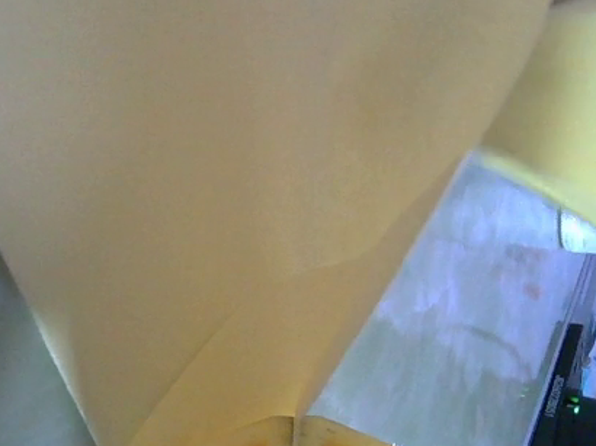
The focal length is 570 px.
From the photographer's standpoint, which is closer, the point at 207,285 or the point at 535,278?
the point at 207,285

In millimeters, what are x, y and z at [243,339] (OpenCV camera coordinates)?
(-8, 18, 88)

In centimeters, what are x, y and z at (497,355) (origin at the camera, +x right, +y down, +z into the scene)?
(8.9, 5.9, 25.6)

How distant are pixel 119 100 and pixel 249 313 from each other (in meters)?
0.039

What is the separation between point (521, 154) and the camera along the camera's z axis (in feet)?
0.226

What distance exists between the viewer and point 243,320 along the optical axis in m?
0.088

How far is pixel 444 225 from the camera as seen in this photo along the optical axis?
17.8cm

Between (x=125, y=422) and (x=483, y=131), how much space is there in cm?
6.0

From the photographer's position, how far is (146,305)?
73mm

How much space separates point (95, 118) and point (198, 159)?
0.016 meters

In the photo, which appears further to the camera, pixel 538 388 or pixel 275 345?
pixel 538 388

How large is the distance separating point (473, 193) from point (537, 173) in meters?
0.136

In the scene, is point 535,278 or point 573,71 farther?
point 535,278

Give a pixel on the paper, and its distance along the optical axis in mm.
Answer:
[215, 131], 76 mm

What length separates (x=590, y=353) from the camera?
496mm

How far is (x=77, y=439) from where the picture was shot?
6.9cm

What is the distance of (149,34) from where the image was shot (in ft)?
0.215

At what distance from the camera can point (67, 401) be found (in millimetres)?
67
